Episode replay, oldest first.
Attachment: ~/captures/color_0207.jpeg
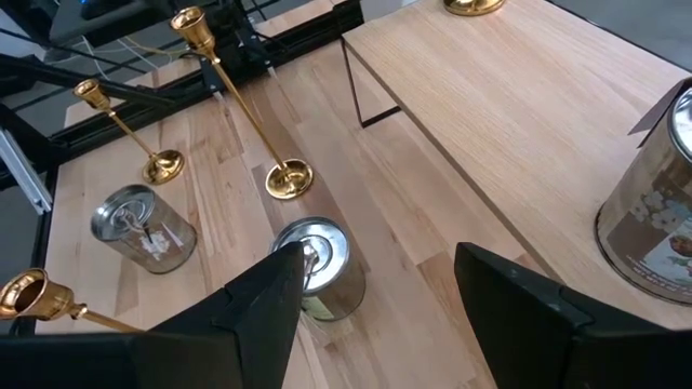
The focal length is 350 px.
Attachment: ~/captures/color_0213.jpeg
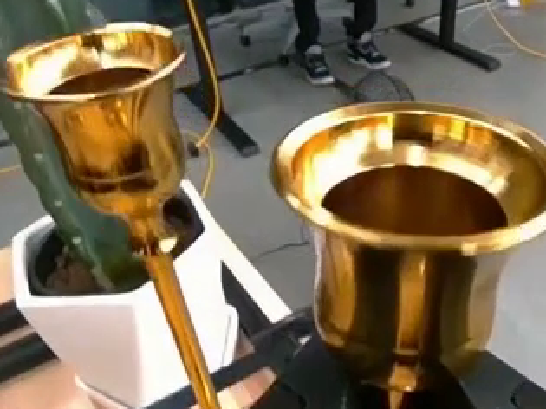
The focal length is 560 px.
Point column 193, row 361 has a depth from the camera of 16.4 centimetres.
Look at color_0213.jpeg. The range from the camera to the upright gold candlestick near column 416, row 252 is 6.2 centimetres.
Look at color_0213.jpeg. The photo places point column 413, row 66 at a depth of 315.4 centimetres.
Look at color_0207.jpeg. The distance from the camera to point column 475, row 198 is 41.6 centimetres.
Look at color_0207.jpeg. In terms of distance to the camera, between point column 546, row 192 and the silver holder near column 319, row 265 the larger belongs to the silver holder near column 319, row 265.
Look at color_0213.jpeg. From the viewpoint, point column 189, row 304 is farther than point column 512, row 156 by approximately 29.9 centimetres.
